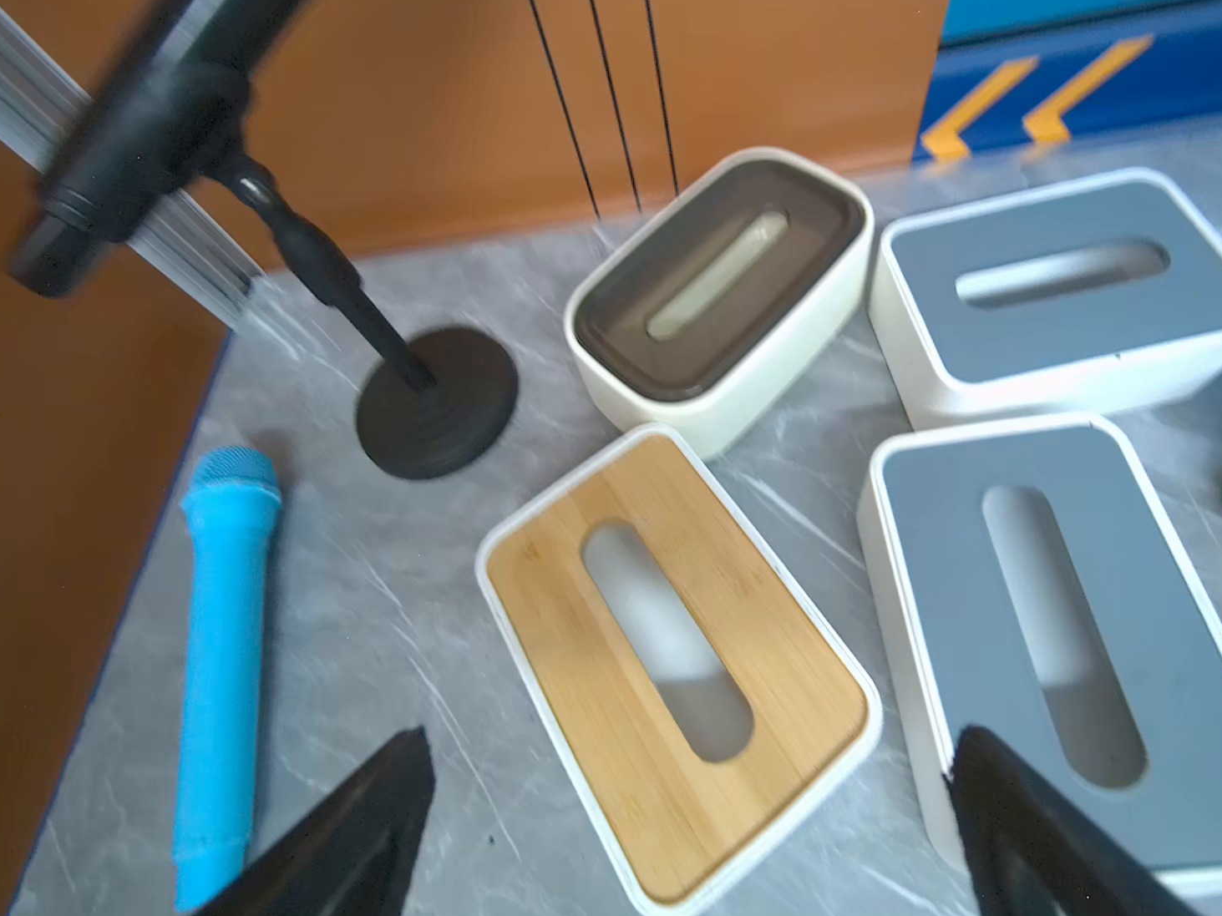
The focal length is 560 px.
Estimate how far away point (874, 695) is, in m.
0.24
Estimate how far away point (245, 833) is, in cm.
28.4
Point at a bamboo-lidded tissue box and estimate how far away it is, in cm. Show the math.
Position in the image: (704, 693)
Endpoints: (531, 502), (785, 834)
Apparent size = sqrt((785 - 531)^2 + (834 - 502)^2) = 418 px
Real size ≈ 18.5 cm
Distance = focal length * real size / apparent size = 560 * 18.5 / 418 = 24.8 cm
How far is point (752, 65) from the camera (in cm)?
40.8
